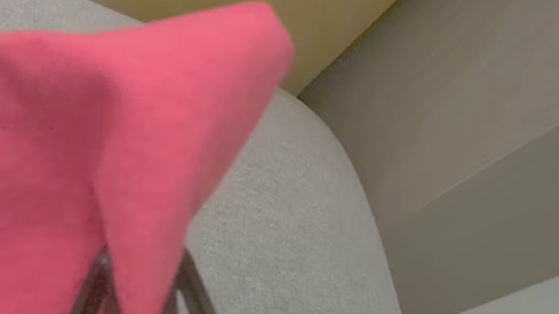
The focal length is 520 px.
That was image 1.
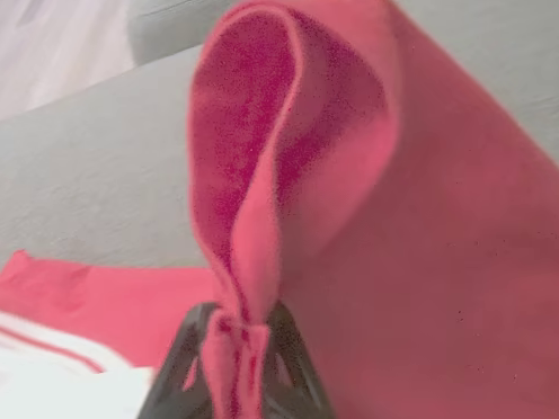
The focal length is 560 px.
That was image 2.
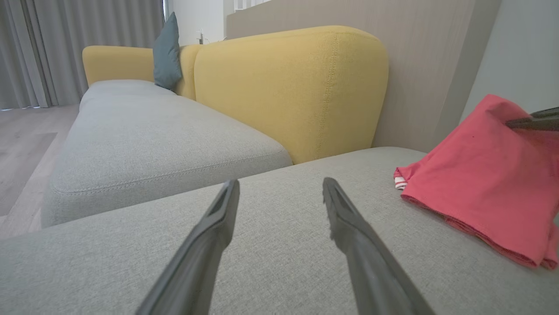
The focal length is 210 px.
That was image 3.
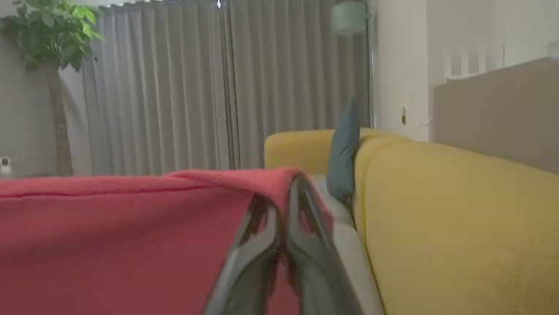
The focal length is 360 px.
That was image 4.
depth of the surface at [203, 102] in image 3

1278 mm.

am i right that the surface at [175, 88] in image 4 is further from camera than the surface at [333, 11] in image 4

Yes.

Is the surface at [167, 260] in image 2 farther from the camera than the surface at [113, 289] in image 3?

Yes.

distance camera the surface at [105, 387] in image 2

227 mm.

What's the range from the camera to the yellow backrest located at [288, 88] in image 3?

656 mm.

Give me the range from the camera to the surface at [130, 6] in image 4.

3760 mm.

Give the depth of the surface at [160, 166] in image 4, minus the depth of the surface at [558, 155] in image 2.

3638 mm.

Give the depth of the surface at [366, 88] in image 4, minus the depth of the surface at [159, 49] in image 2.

2926 mm.

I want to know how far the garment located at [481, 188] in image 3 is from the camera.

262 mm.

